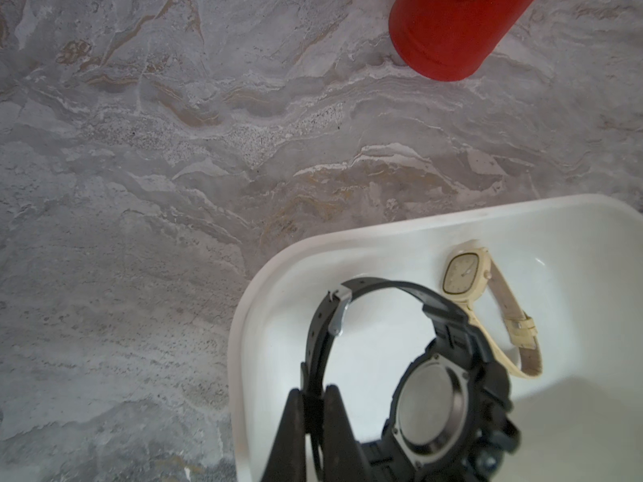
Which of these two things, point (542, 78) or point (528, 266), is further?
point (542, 78)

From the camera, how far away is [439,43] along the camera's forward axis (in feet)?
0.644

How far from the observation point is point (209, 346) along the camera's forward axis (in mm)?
170

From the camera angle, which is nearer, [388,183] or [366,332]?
[366,332]

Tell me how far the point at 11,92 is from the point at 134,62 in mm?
81

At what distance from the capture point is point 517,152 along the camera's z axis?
22.5cm

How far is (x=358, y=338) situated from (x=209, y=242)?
0.381ft

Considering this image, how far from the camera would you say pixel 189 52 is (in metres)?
0.205

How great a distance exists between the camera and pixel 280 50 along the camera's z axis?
0.215m

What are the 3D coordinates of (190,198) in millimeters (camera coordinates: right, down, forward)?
(-90, -27, 185)

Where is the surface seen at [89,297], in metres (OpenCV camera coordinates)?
(-0.145, 0.033, 0.166)

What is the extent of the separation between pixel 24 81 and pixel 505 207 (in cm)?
31.5

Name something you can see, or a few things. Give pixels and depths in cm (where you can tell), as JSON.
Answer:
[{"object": "black watch", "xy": [428, 410]}, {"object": "storage box", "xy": [591, 292], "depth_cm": 17.8}]

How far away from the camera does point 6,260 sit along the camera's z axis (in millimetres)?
164

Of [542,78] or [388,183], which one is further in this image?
[542,78]

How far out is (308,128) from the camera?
0.206m

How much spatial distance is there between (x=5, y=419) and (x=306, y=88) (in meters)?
0.273

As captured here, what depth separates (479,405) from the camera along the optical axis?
3.47 inches
